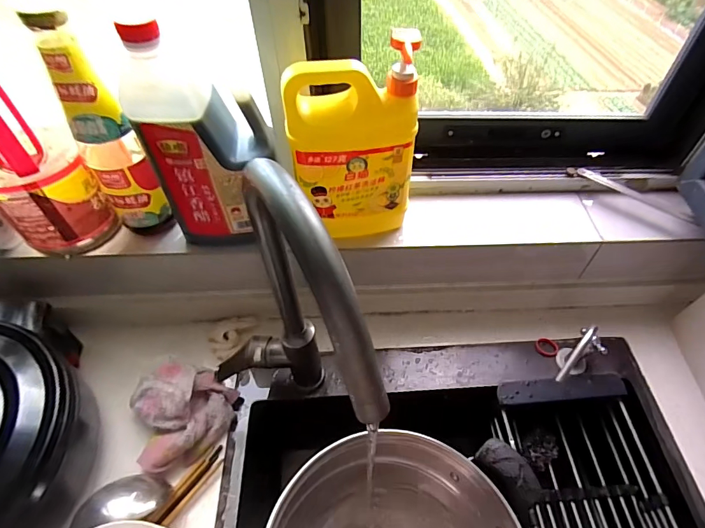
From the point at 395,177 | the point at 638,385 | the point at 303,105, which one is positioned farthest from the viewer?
the point at 638,385

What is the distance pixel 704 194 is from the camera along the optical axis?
1.679 ft

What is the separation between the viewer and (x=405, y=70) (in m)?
0.433

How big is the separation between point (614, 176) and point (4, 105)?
762mm

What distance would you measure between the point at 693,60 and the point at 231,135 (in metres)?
0.636

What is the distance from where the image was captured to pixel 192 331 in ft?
2.157

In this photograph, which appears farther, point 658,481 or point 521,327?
point 521,327

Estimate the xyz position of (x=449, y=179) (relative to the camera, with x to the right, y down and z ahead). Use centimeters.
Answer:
(15.1, -13.0, 63.5)

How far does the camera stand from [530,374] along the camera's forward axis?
589 mm

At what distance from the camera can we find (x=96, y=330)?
605 millimetres

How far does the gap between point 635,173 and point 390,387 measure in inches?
20.07

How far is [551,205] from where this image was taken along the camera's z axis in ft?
2.042

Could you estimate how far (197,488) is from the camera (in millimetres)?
510

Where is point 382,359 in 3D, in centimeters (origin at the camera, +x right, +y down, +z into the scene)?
(4.6, 13.9, 60.6)

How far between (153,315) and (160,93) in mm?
330

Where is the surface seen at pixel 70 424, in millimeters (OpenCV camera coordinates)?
(-291, 168, 468)

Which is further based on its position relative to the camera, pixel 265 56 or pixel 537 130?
pixel 537 130

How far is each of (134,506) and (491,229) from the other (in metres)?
0.556

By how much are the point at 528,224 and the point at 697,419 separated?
0.355 meters

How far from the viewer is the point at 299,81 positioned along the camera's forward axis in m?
0.419

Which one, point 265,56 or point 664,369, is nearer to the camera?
point 265,56

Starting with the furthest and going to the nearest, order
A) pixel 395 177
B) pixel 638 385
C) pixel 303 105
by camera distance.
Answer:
pixel 638 385, pixel 395 177, pixel 303 105

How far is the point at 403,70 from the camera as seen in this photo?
0.432m
